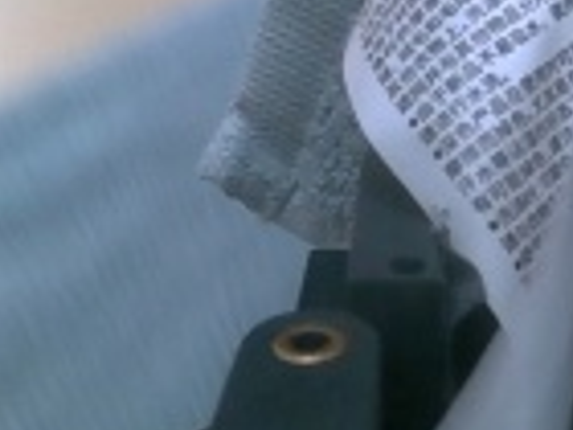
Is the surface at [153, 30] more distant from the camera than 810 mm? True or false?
False
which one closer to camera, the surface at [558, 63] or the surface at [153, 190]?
The surface at [558, 63], it seems.
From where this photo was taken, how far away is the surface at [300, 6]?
I'd estimate 124 mm.
